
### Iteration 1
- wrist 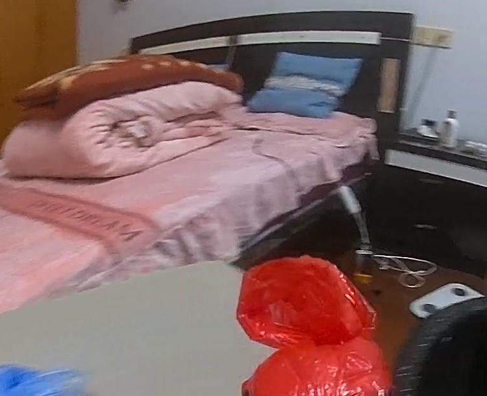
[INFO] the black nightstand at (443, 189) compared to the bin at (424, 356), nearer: bin
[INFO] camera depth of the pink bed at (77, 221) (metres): 0.83
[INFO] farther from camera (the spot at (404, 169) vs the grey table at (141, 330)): spot at (404, 169)

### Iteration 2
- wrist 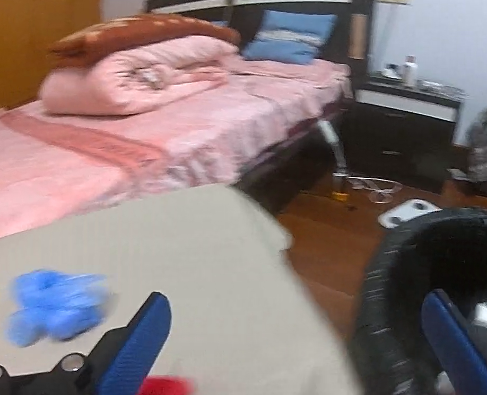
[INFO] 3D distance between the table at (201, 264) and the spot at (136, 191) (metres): 0.46
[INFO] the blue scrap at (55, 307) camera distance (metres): 0.25
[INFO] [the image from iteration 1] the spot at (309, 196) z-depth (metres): 1.30
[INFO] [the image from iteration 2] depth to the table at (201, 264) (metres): 0.34
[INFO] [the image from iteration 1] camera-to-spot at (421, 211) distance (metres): 1.42
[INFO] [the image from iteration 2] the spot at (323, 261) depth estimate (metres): 1.05
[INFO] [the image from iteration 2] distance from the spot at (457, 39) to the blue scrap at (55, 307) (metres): 1.86
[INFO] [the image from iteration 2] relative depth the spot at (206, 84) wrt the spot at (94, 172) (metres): 0.57
